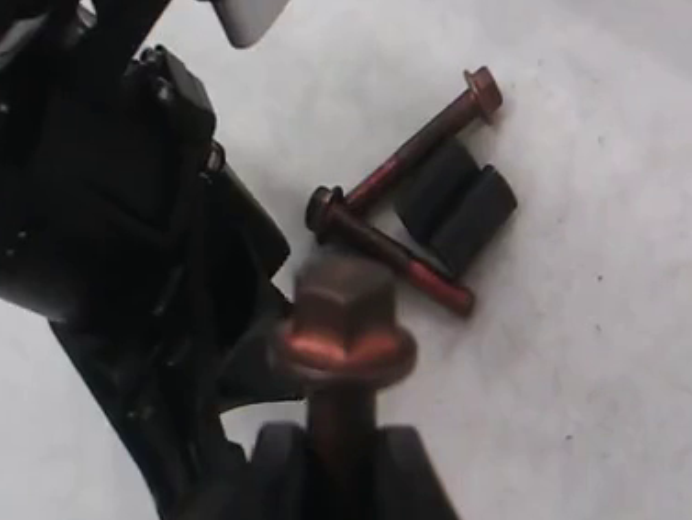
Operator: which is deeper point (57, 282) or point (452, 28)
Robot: Point (452, 28).
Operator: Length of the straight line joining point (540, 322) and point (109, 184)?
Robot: Approx. 15.9 centimetres.
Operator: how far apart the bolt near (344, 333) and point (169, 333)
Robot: Approx. 15.5 centimetres.
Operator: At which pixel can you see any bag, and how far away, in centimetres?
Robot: Bag not found.
